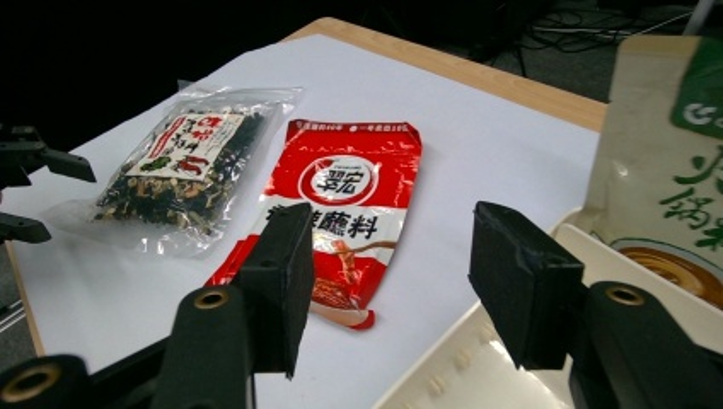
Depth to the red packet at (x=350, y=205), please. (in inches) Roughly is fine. 14 inches
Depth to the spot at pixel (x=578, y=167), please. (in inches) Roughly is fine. 14 inches
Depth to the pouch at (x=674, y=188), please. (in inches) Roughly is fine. 8 inches
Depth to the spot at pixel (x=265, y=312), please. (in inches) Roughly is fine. 3 inches
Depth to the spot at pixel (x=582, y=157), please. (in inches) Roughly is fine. 14 inches
